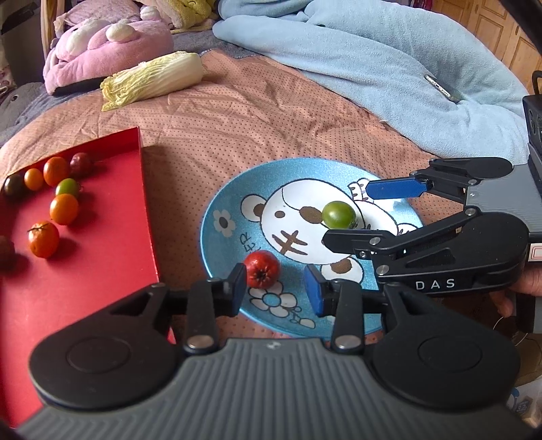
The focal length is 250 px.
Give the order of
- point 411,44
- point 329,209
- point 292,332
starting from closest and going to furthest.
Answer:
point 292,332
point 329,209
point 411,44

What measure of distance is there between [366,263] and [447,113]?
12.44 inches

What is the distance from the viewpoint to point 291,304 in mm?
187

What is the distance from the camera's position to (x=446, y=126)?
324 mm

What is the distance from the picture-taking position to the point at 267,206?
10.55 inches

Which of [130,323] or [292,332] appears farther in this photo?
[292,332]

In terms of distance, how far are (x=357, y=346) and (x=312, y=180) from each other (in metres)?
0.24

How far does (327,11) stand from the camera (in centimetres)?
44.8

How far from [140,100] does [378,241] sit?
0.47m

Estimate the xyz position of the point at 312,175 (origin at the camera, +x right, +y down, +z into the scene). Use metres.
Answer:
(0.043, -0.039, 0.288)

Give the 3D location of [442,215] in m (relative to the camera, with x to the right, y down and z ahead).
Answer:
(0.211, 0.007, 0.265)

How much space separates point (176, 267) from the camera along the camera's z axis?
0.663ft

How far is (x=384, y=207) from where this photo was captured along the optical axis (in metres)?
0.25

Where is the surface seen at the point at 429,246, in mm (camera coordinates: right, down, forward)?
(90, 21, 126)

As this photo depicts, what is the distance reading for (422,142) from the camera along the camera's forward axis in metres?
0.35

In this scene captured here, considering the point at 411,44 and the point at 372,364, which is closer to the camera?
the point at 372,364

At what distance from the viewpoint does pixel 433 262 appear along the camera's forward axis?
0.364ft

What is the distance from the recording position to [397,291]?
0.286 ft

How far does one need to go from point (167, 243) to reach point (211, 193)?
0.08 meters

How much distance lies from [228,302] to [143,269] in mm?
135

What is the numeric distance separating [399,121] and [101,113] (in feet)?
1.75

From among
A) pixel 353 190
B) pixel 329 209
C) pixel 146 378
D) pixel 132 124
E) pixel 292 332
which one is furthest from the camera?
pixel 132 124

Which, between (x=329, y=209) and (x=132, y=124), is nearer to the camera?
(x=329, y=209)
